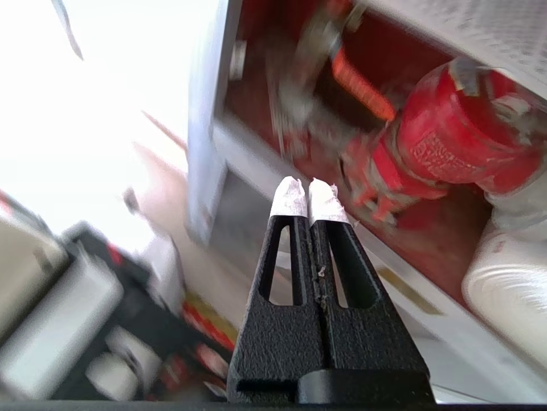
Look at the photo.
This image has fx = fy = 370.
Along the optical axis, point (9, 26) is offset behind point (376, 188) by 76.3 cm.
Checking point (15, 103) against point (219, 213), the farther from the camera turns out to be point (15, 103).
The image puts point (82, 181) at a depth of 133.3 cm.
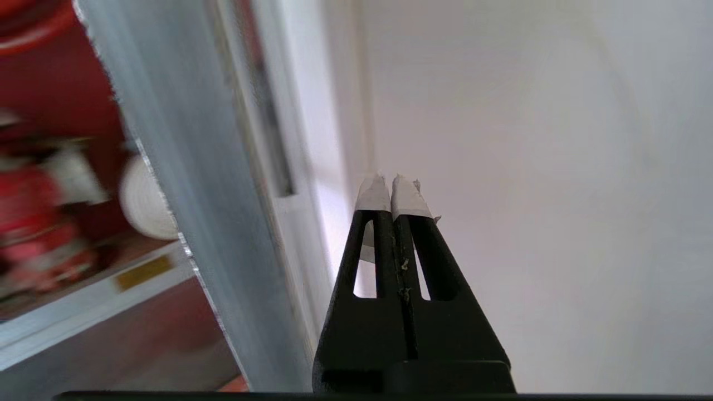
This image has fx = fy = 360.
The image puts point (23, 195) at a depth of 53.2 cm.
